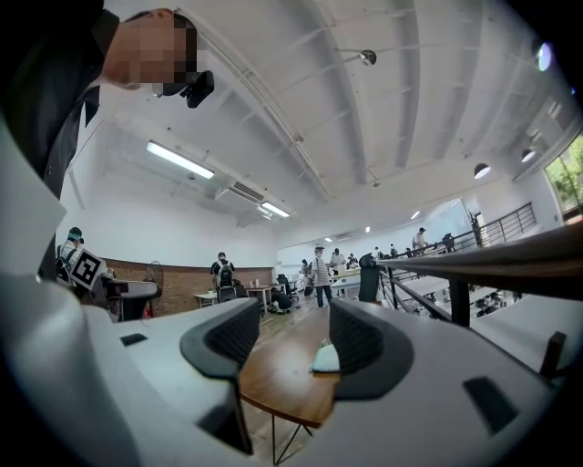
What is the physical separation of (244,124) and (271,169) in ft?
4.028

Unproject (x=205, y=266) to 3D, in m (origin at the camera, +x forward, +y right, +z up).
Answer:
(3.055, -2.160, -0.930)

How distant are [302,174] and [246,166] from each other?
144.2 centimetres

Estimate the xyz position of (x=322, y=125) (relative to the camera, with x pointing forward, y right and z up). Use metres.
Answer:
(2.227, 0.591, 2.008)

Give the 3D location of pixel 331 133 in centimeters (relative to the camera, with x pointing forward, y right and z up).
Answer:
(245.6, 83.1, 200.9)

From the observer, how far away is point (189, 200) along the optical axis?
301.9 cm

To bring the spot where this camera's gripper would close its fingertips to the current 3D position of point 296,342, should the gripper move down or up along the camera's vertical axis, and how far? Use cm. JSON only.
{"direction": "down", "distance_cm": 48.7}

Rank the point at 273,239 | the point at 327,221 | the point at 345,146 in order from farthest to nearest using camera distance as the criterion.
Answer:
the point at 273,239 → the point at 327,221 → the point at 345,146

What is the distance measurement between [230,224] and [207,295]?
7.050 feet

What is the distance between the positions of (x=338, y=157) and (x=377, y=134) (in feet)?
3.642

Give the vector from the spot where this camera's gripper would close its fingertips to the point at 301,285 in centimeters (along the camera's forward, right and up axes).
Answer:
(585.4, 45.2, -250.4)

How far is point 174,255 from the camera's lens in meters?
2.474

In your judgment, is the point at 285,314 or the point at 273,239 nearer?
the point at 285,314

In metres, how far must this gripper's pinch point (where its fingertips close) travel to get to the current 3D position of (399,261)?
0.985

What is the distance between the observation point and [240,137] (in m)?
2.159

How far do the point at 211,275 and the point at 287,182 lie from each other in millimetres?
3196

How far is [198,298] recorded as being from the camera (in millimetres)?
2697

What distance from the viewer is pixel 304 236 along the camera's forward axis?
5.031m

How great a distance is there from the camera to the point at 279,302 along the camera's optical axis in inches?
129.24

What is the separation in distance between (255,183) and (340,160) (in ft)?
7.501

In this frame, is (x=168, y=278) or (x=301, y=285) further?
(x=301, y=285)

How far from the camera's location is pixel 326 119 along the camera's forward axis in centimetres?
213.7

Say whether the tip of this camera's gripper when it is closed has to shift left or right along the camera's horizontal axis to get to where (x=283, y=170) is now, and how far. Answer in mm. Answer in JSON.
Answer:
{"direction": "left", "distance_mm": 177}

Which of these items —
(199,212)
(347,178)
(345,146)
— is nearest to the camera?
(345,146)

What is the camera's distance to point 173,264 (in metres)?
2.411

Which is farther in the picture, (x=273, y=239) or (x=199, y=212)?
(x=273, y=239)

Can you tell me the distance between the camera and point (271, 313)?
3.424 m
